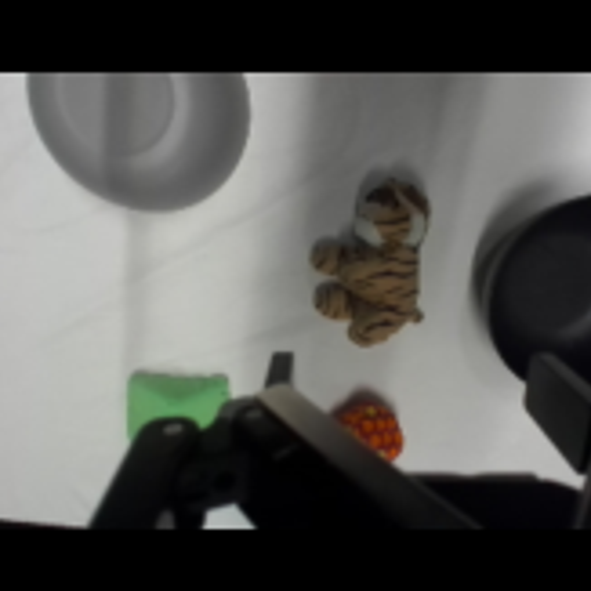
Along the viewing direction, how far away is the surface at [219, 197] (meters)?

0.405 m

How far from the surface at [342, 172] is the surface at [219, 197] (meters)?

0.114 m

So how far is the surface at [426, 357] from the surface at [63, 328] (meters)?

0.357 m

